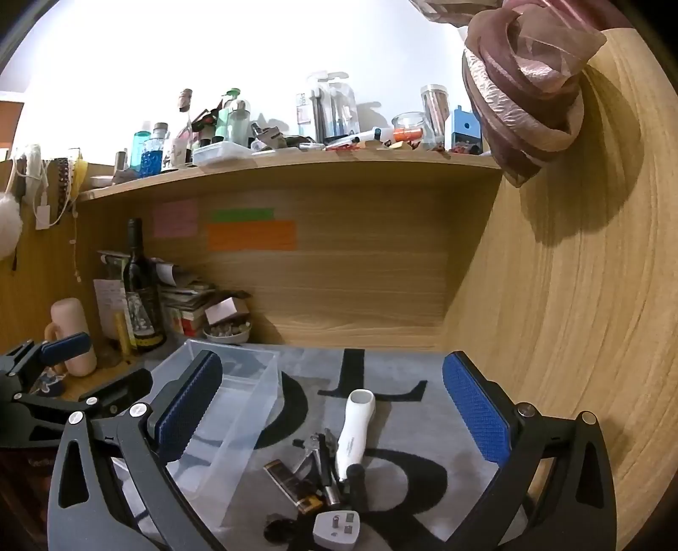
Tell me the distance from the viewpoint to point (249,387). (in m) 0.382 meters.
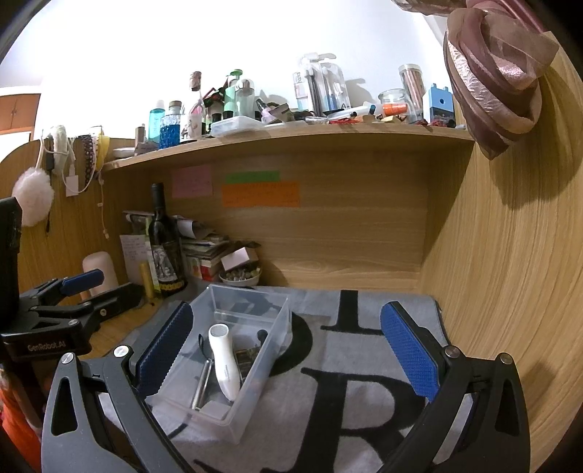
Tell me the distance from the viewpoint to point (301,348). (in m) 0.350 meters.
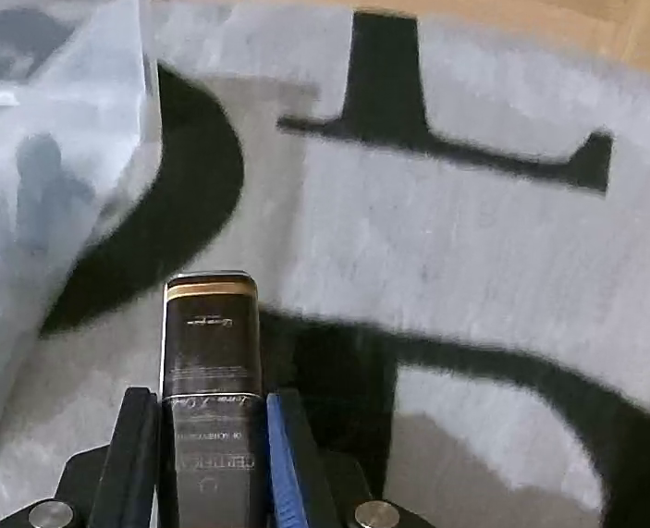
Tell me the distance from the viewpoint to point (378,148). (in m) 0.257 meters.
